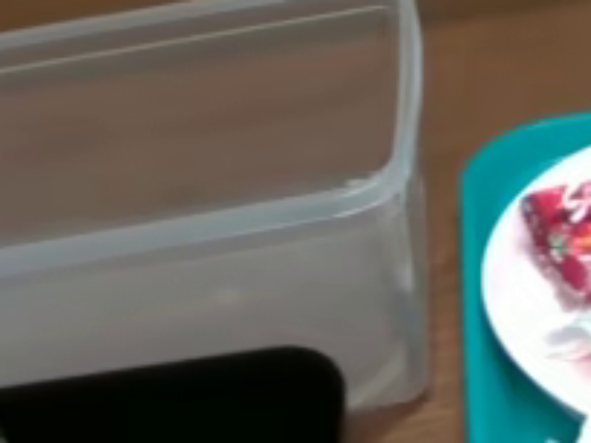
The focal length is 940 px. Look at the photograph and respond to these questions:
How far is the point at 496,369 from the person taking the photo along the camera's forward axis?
33.0cm

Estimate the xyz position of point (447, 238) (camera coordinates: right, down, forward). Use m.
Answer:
(0.067, 0.008, 0.408)

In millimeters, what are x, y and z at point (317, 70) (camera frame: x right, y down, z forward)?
(11, -70, 441)

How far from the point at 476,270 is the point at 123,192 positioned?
200 mm

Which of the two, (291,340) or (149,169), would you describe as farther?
(149,169)

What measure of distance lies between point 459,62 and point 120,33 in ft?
0.681

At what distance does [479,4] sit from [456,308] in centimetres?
29.2

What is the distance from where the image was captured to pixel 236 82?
0.448m

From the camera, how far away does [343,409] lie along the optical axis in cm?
29.5

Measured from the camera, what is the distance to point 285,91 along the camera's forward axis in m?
0.449

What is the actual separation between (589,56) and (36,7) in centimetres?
37.2

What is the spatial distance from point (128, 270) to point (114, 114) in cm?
18.9

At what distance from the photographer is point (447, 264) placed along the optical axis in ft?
1.296

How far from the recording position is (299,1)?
41.8cm

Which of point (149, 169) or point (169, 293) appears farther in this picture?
point (149, 169)

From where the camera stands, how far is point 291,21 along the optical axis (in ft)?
1.394

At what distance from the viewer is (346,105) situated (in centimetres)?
44.9

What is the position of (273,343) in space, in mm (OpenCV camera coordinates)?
(-5, 38, 313)

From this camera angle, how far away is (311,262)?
0.945 ft

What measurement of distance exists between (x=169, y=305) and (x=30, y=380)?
59mm
